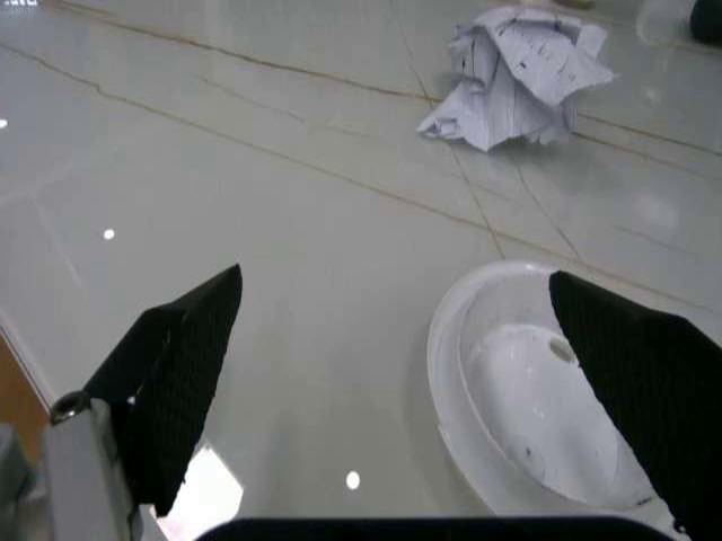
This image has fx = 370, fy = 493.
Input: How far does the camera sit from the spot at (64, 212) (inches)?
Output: Roughly 8.0 in from the viewpoint.
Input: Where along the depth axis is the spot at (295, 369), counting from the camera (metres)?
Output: Close to 0.152 m.
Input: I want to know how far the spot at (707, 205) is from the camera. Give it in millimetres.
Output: I'd say 225 mm.
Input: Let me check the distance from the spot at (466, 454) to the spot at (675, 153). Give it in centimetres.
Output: The distance is about 26.6 cm.
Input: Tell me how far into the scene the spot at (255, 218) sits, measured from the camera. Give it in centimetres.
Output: I'd say 20.4 cm.
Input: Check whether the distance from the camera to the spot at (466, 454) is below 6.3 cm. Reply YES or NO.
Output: NO.
